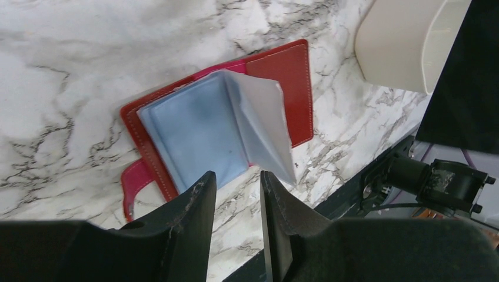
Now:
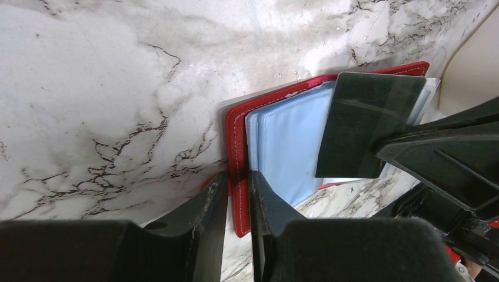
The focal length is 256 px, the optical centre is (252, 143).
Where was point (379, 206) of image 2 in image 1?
[340, 179]
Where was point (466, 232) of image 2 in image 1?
[430, 191]
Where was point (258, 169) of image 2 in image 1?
[168, 153]
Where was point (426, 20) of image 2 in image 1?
[307, 6]
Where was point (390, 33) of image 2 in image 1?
[271, 23]
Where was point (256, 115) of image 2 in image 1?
[147, 109]
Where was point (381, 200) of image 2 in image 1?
[339, 173]
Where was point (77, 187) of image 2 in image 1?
[6, 181]
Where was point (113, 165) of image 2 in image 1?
[34, 161]
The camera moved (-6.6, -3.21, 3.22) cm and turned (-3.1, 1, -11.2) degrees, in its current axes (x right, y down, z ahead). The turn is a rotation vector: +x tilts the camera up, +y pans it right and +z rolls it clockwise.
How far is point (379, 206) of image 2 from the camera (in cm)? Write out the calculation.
Match in image 1: (340, 179)
Lens distortion: small
Corrected for the turn = (340, 179) rotated by (3.1, -1, 11.2) degrees = (327, 181)
Shift in x = 327 - 379 = -52 px
Pixels from centre = 327 - 252 = 75 px
Depth = (focal length * move right - pixels from centre * move ahead) / shift = (256 * (-6.6) - 75 * 3.22) / (-52) = (-1689.6 - 241.5) / (-52) = -1931.1 / (-52) = 37.1 cm
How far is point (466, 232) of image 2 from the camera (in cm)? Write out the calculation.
Match in image 1: (430, 191)
Lens distortion: small
Corrected for the turn = (430, 191) rotated by (3.1, -1, 11.2) degrees = (410, 209)
Shift in x = 410 - 466 = -56 px
Pixels from centre = 410 - 252 = 158 px
Depth = (focal length * move right - pixels from centre * move ahead) / shift = (256 * (-6.6) - 158 * 3.22) / (-56) = (-1689.6 - 508.76) / (-56) = -2198.36 / (-56) = 39.3 cm
